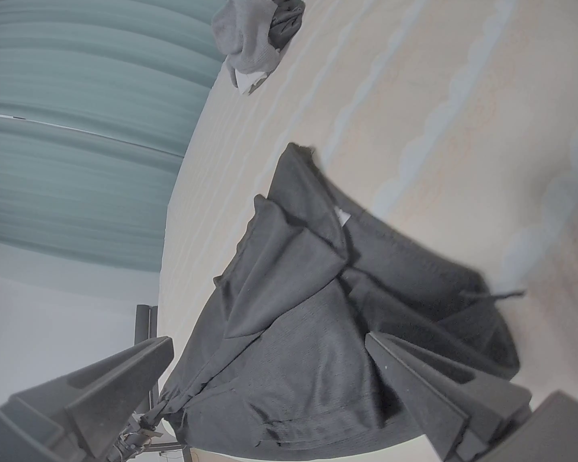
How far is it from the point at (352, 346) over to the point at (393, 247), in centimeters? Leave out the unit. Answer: 6.0
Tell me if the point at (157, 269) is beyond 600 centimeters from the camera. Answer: no
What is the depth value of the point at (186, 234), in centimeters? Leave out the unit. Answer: 57.2
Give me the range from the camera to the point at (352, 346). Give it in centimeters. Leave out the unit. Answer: 10.8
